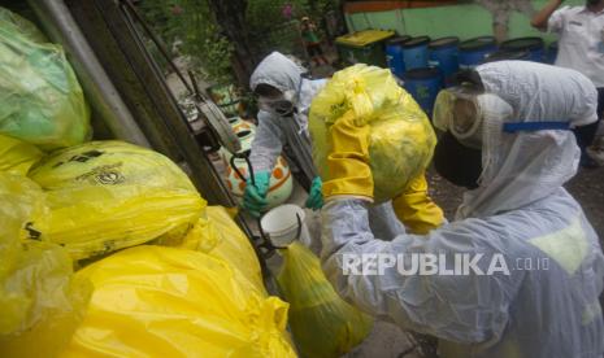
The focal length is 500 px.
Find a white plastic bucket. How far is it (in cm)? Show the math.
Location: (285, 225)
Opposite edges: (261, 219), (309, 234)
Apparent size = sqrt((309 - 261)**2 + (234 - 219)**2) = 50 px
Actual size ~ 23.0 cm
Distance from the camera = focal length * actual size / apparent size = 500 * 23.0 / 50 = 230.0 cm
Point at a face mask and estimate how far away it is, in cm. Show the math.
Location: (457, 162)
Opposite edges: (439, 139), (478, 186)
Apparent size = sqrt((478 - 439)**2 + (186 - 139)**2) = 61 px
Actual size ~ 14.1 cm
Distance from the camera = focal length * actual size / apparent size = 500 * 14.1 / 61 = 115.6 cm
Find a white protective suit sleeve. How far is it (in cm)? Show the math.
Location: (413, 293)
Opposite edges: (322, 234), (504, 324)
Apparent size = sqrt((504 - 322)**2 + (324 - 234)**2) = 203 px
Actual size ~ 42.7 cm
Distance from the camera = focal length * actual size / apparent size = 500 * 42.7 / 203 = 105.2 cm
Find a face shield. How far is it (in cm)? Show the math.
Location: (468, 113)
Opposite edges: (433, 116), (512, 112)
Apparent size = sqrt((512 - 433)**2 + (116 - 112)**2) = 79 px
Actual size ~ 17.4 cm
Distance from the camera = focal length * actual size / apparent size = 500 * 17.4 / 79 = 110.1 cm
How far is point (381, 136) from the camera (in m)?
1.245
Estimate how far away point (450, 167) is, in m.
1.189
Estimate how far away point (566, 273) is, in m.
1.003
